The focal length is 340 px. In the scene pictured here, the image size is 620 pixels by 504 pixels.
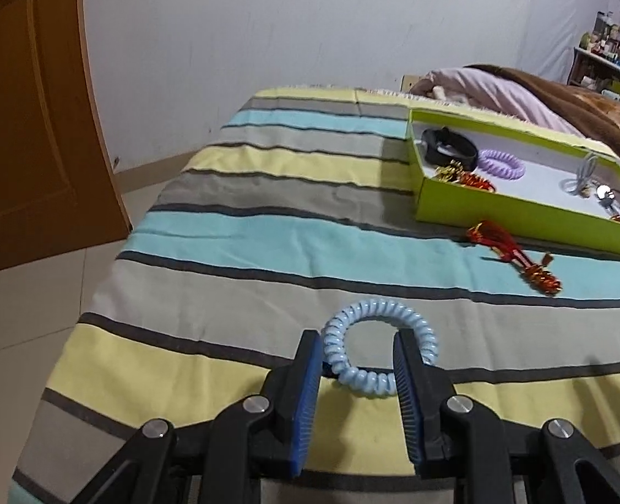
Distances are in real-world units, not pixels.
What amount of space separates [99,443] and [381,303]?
0.513 feet

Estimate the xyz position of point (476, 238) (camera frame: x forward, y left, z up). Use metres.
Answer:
(0.205, -0.110, 0.009)

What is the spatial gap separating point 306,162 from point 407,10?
1287 mm

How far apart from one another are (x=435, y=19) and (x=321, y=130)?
4.332 feet

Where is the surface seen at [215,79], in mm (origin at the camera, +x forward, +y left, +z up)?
(1072, 355, 610)

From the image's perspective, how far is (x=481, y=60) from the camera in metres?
1.37

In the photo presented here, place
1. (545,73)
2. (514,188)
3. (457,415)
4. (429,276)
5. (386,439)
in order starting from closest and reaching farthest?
(457,415) → (386,439) → (429,276) → (514,188) → (545,73)

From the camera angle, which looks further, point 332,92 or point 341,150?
point 332,92

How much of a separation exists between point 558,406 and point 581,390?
0.02 meters

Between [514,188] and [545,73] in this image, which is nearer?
[514,188]

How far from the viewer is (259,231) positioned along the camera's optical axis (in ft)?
0.70

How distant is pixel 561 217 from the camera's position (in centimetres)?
19.3

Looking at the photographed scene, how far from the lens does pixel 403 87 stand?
1353mm

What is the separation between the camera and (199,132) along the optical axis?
1182 mm

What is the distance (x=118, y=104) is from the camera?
3.224ft

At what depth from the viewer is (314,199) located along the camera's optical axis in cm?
23.9

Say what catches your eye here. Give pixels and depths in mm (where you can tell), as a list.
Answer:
- lime green box [537, 215]: 197 mm
- pale blue spiral hair tie [378, 347]

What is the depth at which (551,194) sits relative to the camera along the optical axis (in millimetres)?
260
